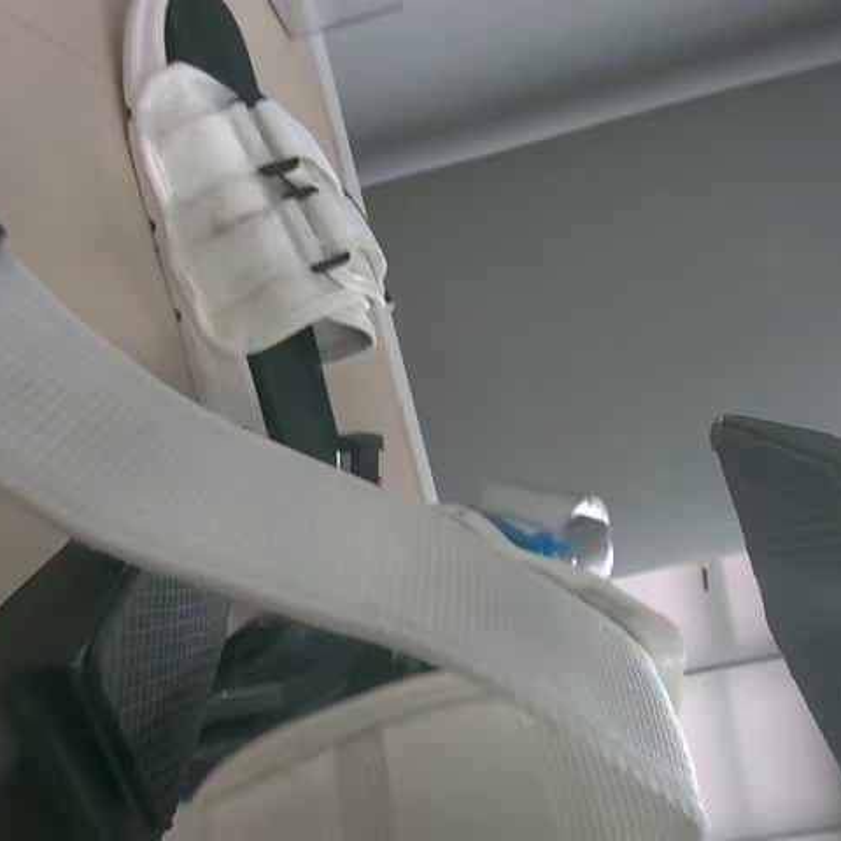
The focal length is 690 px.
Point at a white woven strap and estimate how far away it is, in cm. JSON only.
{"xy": [261, 223], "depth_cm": 25.8}
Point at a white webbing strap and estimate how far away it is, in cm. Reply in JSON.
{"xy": [386, 586], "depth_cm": 6.8}
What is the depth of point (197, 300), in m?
0.261
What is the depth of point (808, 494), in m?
0.076
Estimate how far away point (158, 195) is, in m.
0.261
